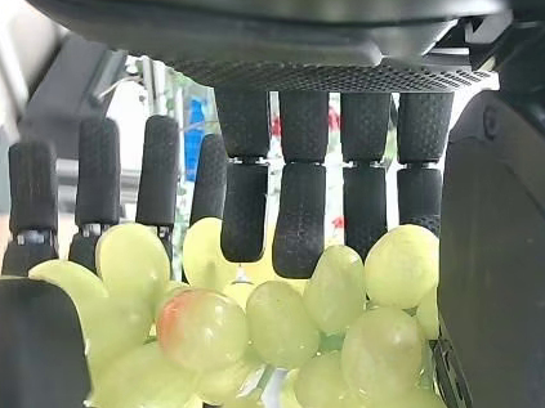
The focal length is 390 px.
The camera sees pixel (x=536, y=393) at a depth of 6.1 cm.
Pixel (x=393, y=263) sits 10.3 cm from the camera.
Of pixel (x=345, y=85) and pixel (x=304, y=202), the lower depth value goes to pixel (x=345, y=85).
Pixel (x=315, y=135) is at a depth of 13.6 cm.
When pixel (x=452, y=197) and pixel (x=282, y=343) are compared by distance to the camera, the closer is pixel (x=452, y=197).
